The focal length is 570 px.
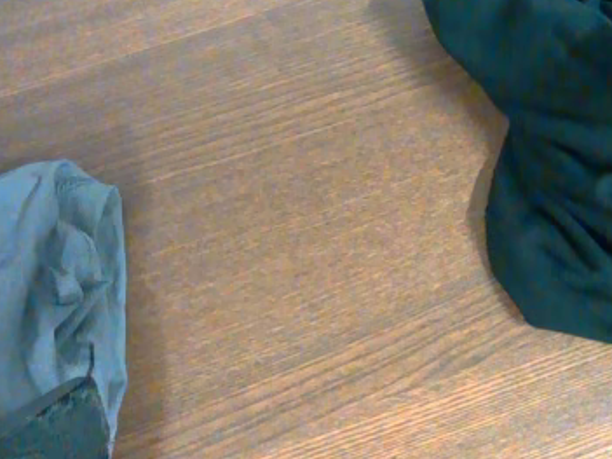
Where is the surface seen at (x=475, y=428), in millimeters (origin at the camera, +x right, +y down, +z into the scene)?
(91, 107, 299)

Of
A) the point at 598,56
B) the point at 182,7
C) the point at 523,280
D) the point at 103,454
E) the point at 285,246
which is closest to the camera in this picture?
the point at 103,454

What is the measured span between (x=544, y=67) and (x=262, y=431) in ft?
0.830

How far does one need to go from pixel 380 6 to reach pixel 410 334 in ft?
0.741

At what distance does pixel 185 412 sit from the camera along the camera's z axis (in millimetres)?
333

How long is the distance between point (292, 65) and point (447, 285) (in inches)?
7.15

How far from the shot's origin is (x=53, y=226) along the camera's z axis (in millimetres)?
327

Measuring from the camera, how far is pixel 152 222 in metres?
0.371

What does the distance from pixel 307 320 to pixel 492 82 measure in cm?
17.5

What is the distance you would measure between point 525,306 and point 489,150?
0.100m

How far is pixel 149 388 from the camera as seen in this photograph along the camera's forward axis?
341 millimetres

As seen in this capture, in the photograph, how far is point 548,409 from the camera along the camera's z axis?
0.965 feet

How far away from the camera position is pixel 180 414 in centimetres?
33.3

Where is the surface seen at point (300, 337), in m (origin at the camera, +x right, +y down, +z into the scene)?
(-0.002, 0.062, 0.332)

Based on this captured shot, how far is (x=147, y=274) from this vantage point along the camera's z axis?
0.361m

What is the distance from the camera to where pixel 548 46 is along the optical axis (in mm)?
289

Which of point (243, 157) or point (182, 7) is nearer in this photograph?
point (243, 157)

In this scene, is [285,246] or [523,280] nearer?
[523,280]

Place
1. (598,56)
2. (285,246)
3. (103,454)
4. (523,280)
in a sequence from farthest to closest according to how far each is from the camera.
(285,246)
(523,280)
(598,56)
(103,454)

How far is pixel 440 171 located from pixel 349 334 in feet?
0.370

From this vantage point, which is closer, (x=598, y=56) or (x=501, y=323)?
(x=598, y=56)

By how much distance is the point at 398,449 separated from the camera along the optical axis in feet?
1.000

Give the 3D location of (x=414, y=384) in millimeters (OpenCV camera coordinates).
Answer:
(60, 86, 312)
